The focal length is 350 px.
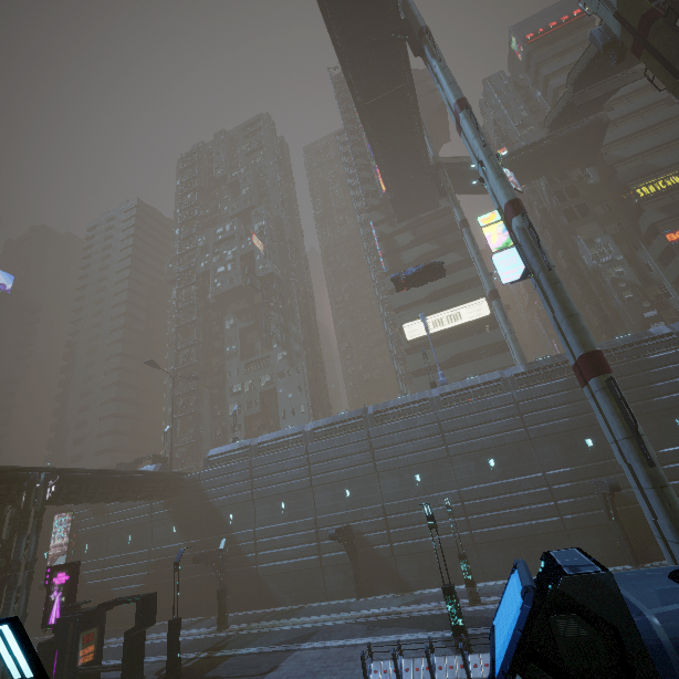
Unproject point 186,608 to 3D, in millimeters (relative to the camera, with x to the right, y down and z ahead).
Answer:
(-13501, 23753, 31221)

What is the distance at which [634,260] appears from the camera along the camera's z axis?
127 ft

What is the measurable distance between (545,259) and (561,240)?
1258 inches

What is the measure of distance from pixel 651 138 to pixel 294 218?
5512 centimetres

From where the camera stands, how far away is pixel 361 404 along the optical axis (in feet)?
239

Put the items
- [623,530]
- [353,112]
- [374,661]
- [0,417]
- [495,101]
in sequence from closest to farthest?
[374,661], [623,530], [495,101], [353,112], [0,417]

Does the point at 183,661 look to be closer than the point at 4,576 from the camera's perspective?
Yes

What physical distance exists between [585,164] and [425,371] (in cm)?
3098

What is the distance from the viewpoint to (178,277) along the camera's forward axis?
66272 millimetres

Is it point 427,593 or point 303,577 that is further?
point 303,577

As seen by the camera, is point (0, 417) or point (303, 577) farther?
point (0, 417)

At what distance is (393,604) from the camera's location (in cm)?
2297

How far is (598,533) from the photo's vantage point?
22.6m

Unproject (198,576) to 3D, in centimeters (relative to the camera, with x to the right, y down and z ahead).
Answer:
(-1260, 2121, 3165)

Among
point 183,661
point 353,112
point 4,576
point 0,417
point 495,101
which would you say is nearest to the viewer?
point 183,661

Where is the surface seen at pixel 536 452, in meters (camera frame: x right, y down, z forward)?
(14.30, 8.21, 25.39)

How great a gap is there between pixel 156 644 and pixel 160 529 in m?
11.8

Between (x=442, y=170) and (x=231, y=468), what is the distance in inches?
1540

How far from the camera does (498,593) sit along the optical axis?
20986 mm

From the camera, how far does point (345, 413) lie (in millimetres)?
32889

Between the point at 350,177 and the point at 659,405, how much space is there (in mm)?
56254

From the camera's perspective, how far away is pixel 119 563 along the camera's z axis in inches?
1386

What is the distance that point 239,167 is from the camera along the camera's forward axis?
7274cm
